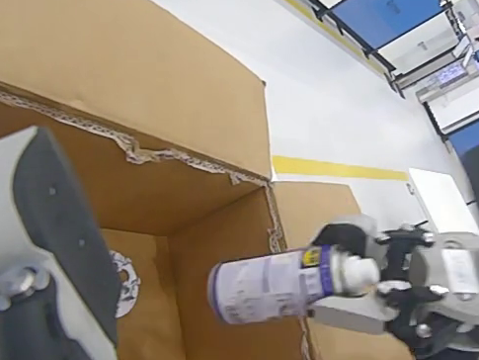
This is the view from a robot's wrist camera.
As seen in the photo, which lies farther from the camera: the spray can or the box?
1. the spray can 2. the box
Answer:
2
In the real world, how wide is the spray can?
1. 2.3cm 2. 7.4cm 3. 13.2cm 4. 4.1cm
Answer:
4
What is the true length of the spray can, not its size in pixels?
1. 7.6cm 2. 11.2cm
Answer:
2
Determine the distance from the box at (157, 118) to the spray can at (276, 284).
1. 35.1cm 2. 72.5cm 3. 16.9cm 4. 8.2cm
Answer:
3
